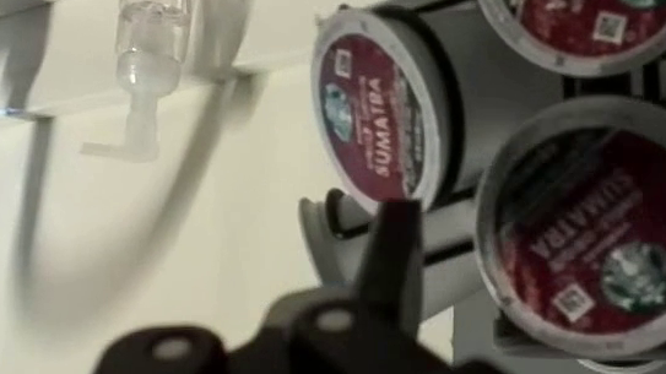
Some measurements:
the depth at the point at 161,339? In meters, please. Roughly 0.113 meters.
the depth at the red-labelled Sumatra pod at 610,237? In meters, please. Roughly 0.162 meters.
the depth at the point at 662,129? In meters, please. Roughly 0.157 meters.
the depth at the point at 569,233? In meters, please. Roughly 0.164 meters.
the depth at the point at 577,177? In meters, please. Roughly 0.162 meters.
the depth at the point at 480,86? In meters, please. Roughly 0.189 meters.
